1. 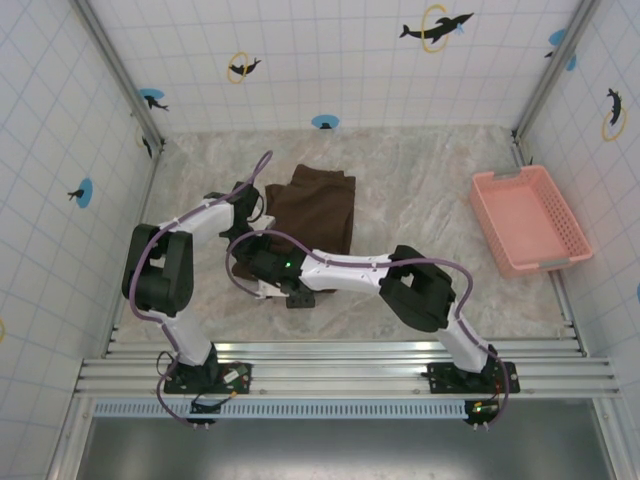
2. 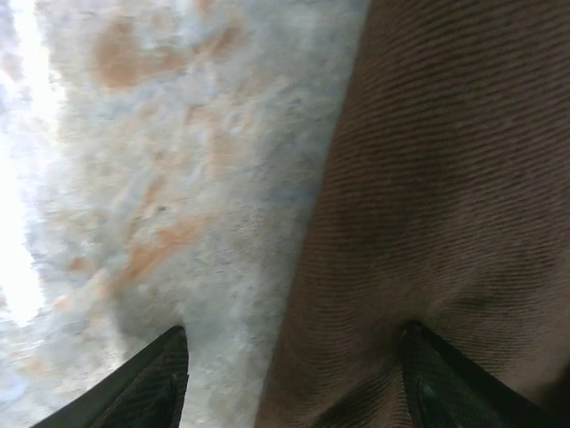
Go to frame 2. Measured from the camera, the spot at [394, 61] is 7 centimetres away.
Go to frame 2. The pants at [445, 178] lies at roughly 7 centimetres from the camera.
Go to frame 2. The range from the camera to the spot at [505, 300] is 9 centimetres.
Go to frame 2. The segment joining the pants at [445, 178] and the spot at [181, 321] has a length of 8 centimetres.
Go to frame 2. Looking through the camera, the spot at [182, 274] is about 9 centimetres away.
